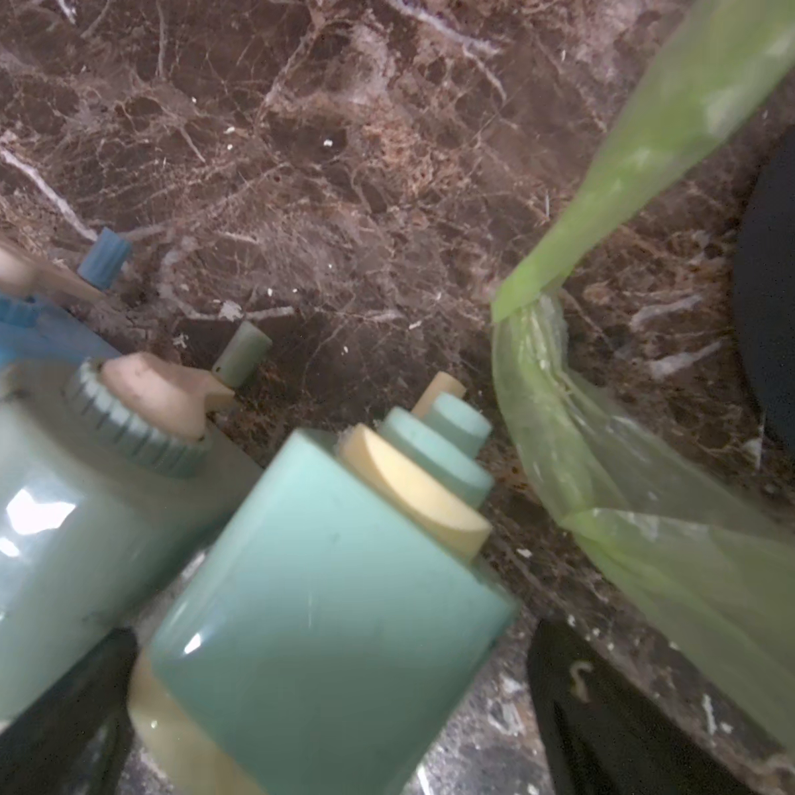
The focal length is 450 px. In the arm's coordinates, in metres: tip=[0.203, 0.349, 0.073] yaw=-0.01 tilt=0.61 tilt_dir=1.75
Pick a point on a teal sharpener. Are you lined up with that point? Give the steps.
Teal sharpener: at (325, 549)
Spot straight below the gripper: (342, 649)
Gap right in the image ≈ -0.001 m
Gap up in the image ≈ 0.023 m
Image right, in the arm's axes = (cos(yaw), sin(yaw)) = (cos(-0.01), sin(-0.01)) = (1.000, -0.010)
Image up, in the arm's axes = (-sin(yaw), cos(yaw)) = (0.010, 1.000)
Move = gap right × image right + gap up × image up = -0.001 × (1.000, -0.010) + 0.023 × (0.010, 1.000) = (-0.001, 0.023) m
Target = tip + move = (0.203, 0.349) + (-0.001, 0.023) = (0.202, 0.372) m
Length of the move = √((-0.001)² + 0.023²) = 0.023 m
Lined up (within 0.02 m)? 0.023 ≥ 0.02, so no
